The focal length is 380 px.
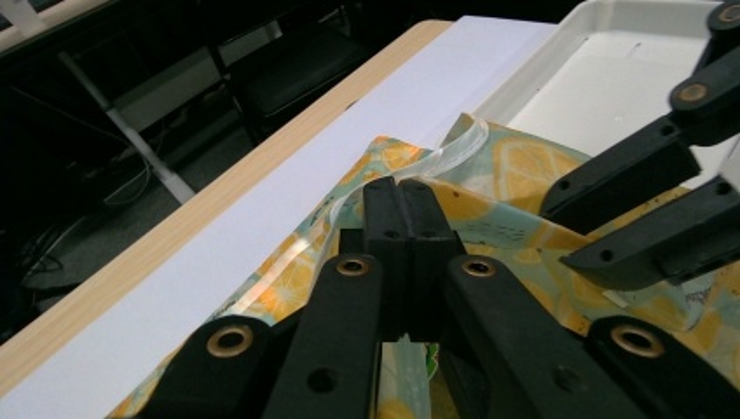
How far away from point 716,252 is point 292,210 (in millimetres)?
340

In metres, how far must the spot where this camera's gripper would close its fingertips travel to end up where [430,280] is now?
0.031

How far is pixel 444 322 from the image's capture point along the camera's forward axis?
8.2 cm

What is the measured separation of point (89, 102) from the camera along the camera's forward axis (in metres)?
1.500

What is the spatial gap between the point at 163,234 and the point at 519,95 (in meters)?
0.430

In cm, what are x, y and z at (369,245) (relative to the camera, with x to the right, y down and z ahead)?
(0.0, 0.8, 8.4)

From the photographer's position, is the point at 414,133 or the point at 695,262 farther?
the point at 414,133

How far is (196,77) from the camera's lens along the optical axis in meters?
1.575

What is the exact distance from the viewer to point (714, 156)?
0.997ft

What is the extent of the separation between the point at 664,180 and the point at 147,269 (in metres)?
0.445

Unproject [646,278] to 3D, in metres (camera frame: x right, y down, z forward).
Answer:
(0.074, 0.018, 0.100)

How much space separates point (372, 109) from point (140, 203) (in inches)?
59.66

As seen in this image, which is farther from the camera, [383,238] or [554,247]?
[554,247]

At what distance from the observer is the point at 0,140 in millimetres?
1261

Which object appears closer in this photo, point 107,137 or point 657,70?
point 657,70

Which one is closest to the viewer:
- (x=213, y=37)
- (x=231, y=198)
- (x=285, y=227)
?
(x=285, y=227)

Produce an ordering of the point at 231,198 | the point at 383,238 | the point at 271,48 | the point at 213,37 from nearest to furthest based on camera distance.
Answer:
the point at 383,238
the point at 231,198
the point at 213,37
the point at 271,48

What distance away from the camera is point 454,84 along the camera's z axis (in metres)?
0.466

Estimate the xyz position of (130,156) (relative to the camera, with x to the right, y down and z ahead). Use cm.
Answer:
(-113.0, -25.2, 177.2)

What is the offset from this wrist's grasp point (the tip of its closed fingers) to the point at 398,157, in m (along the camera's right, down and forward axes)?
(0.017, -0.050, 0.242)

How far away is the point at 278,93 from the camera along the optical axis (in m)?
1.055

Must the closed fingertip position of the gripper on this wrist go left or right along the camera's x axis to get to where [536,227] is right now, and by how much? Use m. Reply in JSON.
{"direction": "right", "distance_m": 0.035}

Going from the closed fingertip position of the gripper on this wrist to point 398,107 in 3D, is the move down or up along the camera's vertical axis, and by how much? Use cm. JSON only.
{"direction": "up", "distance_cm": 12.7}

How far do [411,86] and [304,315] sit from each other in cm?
46.5

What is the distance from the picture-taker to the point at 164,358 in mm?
303

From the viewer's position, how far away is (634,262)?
0.097 m

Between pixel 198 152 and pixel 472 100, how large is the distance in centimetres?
164.2
